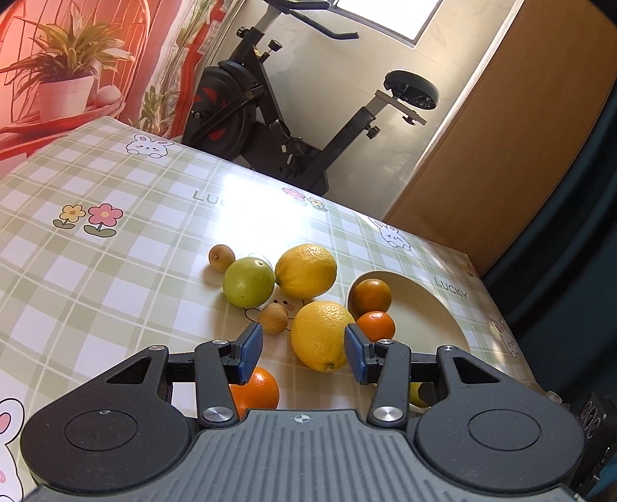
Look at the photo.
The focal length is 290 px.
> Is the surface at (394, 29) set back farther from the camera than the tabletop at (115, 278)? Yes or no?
yes
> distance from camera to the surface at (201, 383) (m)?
0.073 m
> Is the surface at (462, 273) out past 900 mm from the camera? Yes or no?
no
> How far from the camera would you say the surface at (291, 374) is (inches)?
8.7 in
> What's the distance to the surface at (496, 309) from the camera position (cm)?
50.5 cm
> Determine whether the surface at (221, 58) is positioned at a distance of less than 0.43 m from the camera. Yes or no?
no
